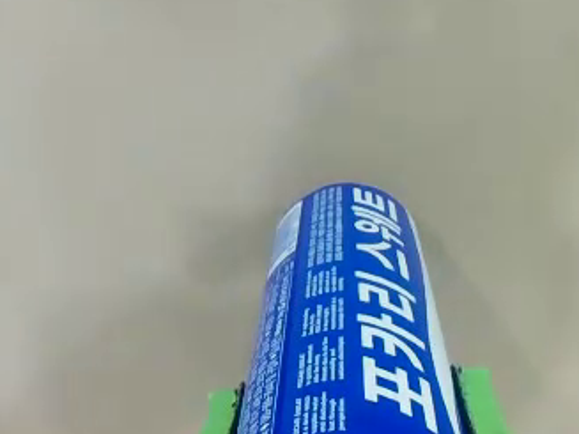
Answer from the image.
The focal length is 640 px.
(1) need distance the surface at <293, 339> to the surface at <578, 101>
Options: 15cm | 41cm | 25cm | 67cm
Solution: 15cm
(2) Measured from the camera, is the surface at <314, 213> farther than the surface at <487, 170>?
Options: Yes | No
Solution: No
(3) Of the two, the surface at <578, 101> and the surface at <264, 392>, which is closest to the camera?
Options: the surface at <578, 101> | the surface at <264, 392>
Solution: the surface at <264, 392>
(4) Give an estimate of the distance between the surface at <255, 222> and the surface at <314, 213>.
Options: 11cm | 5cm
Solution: 5cm
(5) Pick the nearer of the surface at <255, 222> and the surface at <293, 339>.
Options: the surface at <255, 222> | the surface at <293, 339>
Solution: the surface at <293, 339>
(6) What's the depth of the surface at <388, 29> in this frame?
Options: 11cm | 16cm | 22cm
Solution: 22cm
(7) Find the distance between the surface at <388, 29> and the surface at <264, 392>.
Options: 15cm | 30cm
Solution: 15cm
